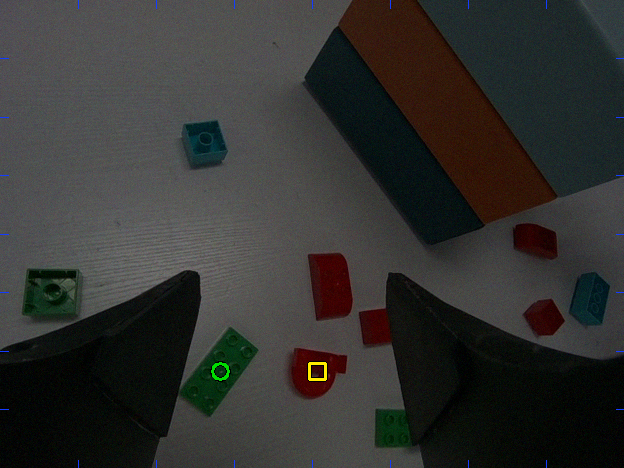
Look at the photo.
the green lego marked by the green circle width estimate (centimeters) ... 3
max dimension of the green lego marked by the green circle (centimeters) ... 6
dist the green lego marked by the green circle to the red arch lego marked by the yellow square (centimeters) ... 8
